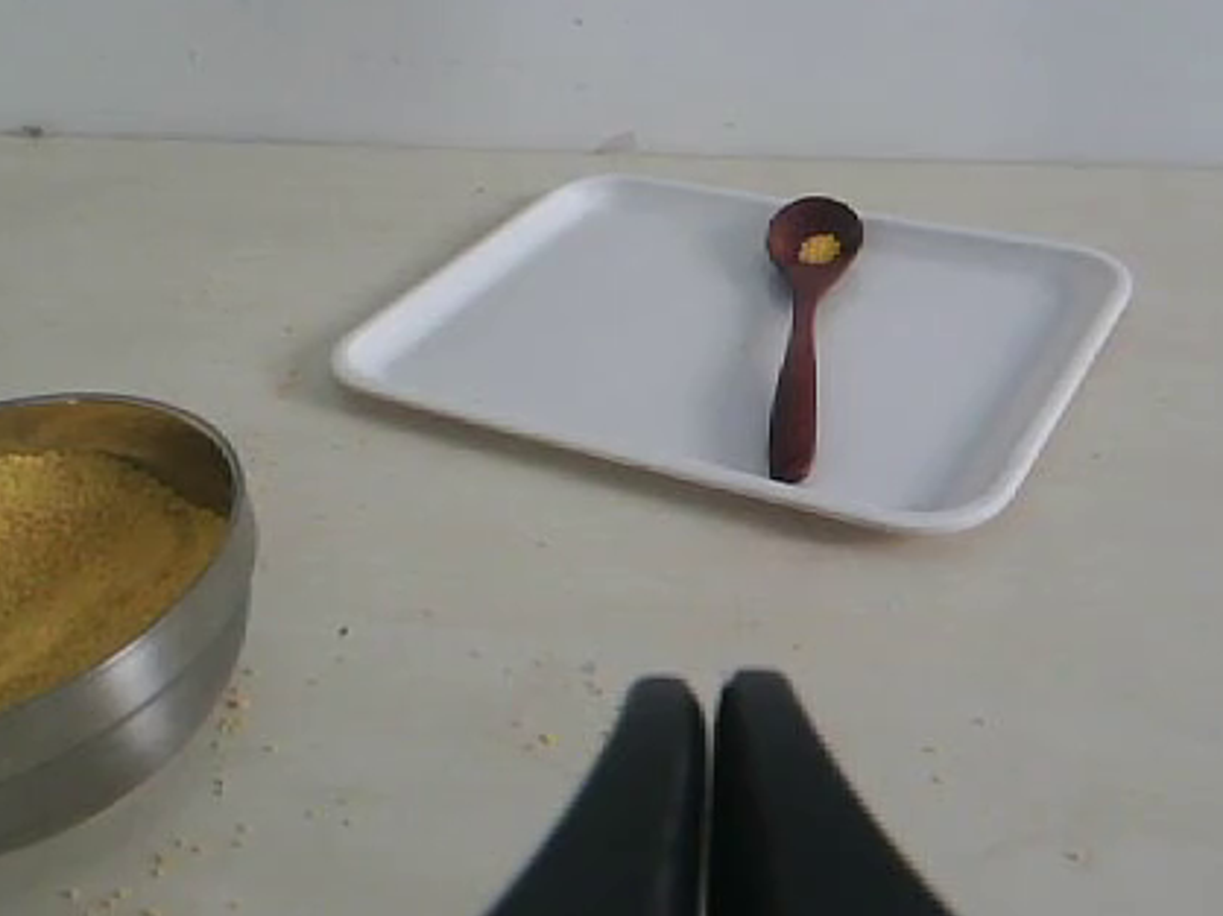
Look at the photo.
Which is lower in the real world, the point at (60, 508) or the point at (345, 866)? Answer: The point at (345, 866) is lower.
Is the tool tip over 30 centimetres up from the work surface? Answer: no
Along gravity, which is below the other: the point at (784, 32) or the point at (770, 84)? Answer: It's the point at (770, 84).
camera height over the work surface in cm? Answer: The camera is at 27.9 centimetres.
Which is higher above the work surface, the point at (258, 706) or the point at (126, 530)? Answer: It's the point at (126, 530).
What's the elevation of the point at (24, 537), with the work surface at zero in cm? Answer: Its height is 4.1 centimetres.
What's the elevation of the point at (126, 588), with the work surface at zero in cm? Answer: Its height is 4.4 centimetres.
